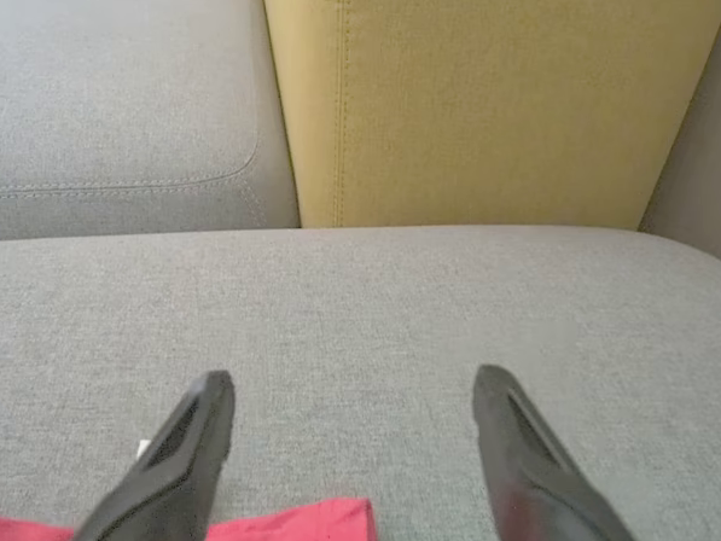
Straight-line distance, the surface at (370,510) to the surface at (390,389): 69 millimeters.
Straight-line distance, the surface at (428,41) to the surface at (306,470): 313 millimeters.
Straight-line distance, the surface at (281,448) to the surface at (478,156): 317 millimeters.
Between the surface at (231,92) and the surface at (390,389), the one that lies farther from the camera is the surface at (231,92).
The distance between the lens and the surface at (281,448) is 226 millimeters.
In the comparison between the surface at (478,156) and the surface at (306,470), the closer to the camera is the surface at (306,470).
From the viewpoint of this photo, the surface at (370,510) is 196 millimeters away.
